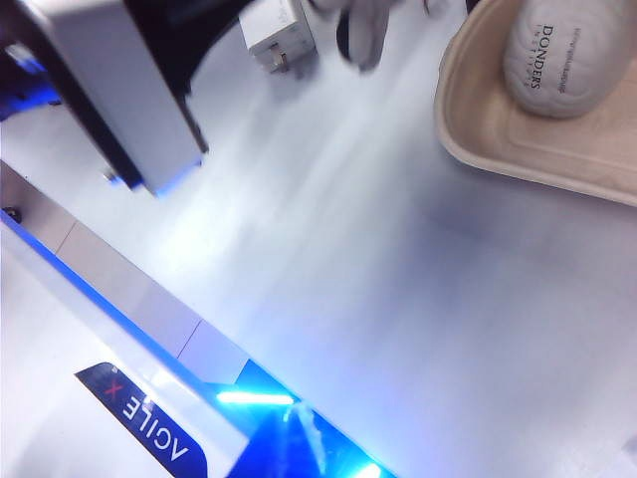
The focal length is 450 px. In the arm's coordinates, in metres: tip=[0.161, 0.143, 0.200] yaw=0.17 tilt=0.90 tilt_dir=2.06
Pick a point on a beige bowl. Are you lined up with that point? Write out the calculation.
Beige bowl: pixel (584, 154)
Going straight down, the gripper lands at: (428, 390)
Error right in the picture ≈ 0.093 m
Error up in the picture ≈ 0.129 m
Picture right, in the arm's axes = (cos(yaw), sin(yaw)) = (cos(0.17), sin(0.17)) = (0.986, 0.169)
Picture up, in the arm's axes = (-sin(yaw), cos(yaw)) = (-0.169, 0.986)
Move = error right × picture right + error up × picture up = 0.093 × (0.986, 0.169) + 0.129 × (-0.169, 0.986) = (0.070, 0.143) m
Goal = tip + move = (0.161, 0.143) + (0.070, 0.143) = (0.231, 0.286) m
Length of the move = √(0.070² + 0.143²) = 0.159 m
Lined up (within 0.02 m)? 0.159 ≥ 0.02, so no
